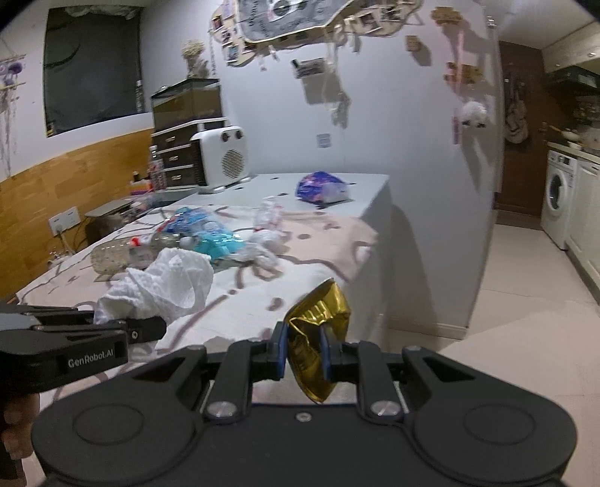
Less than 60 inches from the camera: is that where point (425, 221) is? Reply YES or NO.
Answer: YES
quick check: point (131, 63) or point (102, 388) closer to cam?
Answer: point (102, 388)
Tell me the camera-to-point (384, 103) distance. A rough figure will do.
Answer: roughly 34 inches
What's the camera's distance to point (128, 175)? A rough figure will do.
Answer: roughly 49 inches
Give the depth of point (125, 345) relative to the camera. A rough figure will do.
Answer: roughly 5 inches
